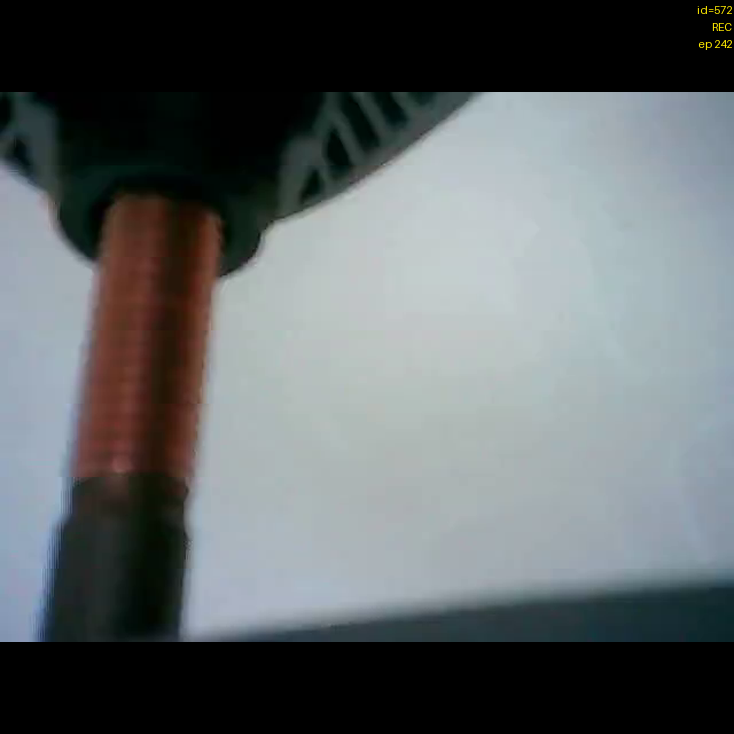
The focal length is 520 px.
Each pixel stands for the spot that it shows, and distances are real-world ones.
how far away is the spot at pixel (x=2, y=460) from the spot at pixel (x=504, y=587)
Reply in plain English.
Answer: I get 23.0 centimetres.
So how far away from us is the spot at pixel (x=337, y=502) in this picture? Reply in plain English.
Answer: Depth: 24.1 centimetres.
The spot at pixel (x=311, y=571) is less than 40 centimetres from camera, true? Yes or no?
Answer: yes
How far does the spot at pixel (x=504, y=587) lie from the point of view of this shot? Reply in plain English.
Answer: It's 22.5 centimetres away.
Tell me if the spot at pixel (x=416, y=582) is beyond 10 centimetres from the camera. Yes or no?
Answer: yes
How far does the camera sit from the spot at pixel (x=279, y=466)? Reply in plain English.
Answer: The spot at pixel (x=279, y=466) sits about 24.9 centimetres away.
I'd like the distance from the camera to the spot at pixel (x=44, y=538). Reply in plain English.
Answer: 21.6 centimetres from the camera.
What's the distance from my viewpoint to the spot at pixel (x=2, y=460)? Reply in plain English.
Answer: 23.3 centimetres, roughly.
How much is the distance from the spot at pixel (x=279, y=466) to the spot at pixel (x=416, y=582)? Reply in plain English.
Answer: Looks like 8.3 centimetres.
